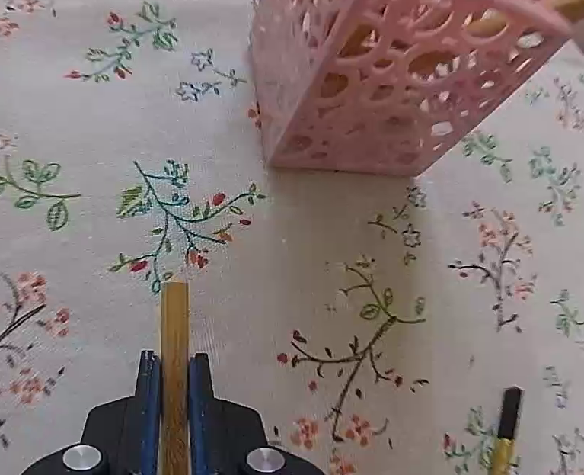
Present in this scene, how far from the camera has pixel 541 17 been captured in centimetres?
9.7

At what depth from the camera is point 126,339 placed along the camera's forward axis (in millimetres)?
136

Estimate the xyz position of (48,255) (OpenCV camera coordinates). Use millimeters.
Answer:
(-77, 6, 135)

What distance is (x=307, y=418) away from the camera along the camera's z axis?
5.79 inches

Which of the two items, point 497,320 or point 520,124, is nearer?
point 497,320

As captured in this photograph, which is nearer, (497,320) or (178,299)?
(178,299)

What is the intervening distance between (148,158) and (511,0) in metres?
0.13

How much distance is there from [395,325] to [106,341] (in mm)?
101

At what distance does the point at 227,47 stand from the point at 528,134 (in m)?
0.17

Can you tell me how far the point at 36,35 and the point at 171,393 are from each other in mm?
151

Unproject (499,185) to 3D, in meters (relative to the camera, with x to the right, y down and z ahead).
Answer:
(0.102, -0.025, 0.211)

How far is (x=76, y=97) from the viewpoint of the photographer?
0.16m

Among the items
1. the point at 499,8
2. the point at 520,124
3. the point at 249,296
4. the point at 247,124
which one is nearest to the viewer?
the point at 499,8

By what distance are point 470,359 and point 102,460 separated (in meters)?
0.15

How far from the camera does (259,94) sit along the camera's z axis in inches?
6.98

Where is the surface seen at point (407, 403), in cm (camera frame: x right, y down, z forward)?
(4.4, 5.9, 16.1)

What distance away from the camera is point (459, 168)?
0.672ft

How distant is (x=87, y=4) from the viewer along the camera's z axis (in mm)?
171

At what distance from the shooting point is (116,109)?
0.526 ft

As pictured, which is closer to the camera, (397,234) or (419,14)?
(419,14)

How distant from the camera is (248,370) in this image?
0.479 ft

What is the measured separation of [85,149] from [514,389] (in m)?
0.19

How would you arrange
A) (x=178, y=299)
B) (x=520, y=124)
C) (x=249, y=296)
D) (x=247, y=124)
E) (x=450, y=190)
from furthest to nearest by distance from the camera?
(x=520, y=124) > (x=450, y=190) > (x=247, y=124) > (x=249, y=296) > (x=178, y=299)
